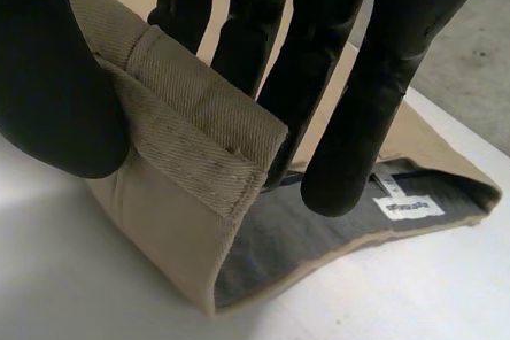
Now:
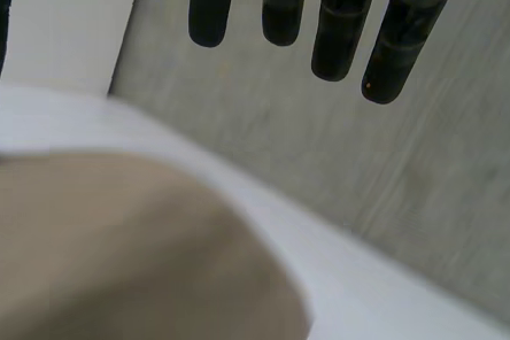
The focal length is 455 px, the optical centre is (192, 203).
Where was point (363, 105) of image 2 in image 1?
out of view
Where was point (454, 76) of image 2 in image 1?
out of view
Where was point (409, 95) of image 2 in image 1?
out of view
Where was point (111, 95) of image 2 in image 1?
out of view
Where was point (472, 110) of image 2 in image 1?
out of view
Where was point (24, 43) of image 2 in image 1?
out of view
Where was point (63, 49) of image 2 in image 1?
out of view
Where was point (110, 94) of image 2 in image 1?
out of view
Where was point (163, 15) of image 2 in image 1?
out of view
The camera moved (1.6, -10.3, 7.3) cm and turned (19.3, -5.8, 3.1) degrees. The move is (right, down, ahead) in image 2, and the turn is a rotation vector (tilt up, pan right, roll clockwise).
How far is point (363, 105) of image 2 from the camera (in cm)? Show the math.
In image 1: out of view, so can't triangulate
Depth ≈ 60.5 cm
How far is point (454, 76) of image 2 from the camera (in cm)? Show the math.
In image 1: out of view, so can't triangulate
Depth ≈ 53.4 cm
